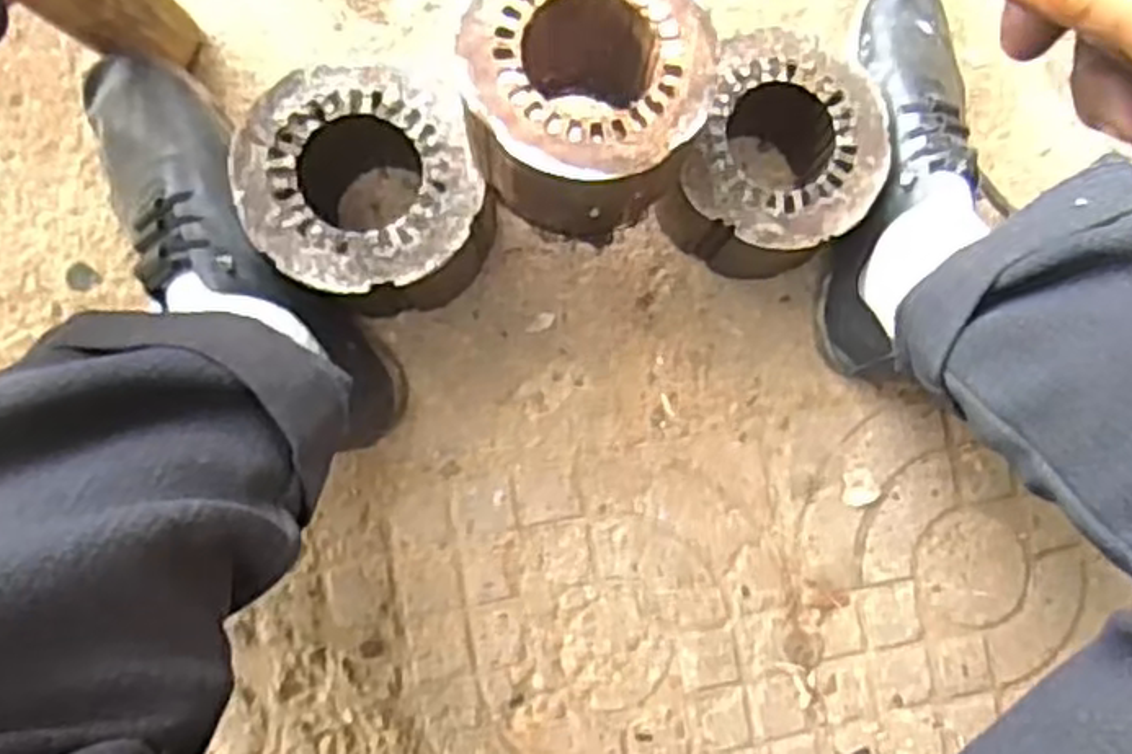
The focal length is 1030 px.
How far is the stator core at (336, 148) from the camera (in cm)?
61.3
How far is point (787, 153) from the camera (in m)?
0.600
